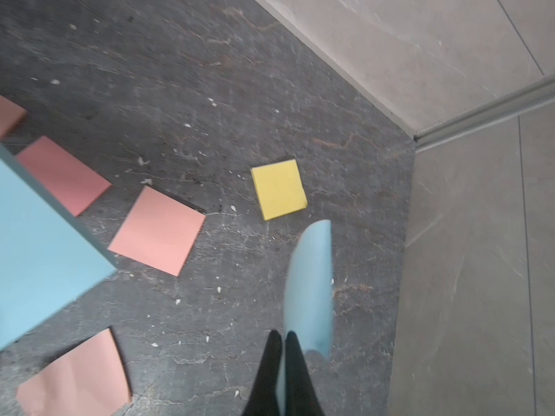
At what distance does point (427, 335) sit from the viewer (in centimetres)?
47.2

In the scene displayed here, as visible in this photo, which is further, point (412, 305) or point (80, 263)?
point (412, 305)

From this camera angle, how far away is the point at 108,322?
260 mm

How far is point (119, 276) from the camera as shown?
27.0 centimetres

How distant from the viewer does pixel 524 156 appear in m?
0.434

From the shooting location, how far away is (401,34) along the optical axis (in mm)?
415

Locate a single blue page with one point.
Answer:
[310,281]

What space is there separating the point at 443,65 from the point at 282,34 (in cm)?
31.3

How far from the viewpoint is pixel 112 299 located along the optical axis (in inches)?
10.40

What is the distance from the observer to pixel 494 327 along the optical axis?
38.9cm

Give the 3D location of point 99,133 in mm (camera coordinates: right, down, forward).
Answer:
(-205, -80, 279)

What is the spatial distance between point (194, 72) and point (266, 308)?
0.335 metres

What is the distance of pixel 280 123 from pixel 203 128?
0.131 metres

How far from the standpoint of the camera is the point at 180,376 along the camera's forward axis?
0.284 m

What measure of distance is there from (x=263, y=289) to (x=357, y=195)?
0.258 metres

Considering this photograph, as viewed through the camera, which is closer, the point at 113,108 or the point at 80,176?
the point at 80,176

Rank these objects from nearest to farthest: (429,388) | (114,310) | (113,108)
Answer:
(114,310)
(113,108)
(429,388)

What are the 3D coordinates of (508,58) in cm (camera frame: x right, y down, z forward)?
(40.6, -24.5, 39.4)
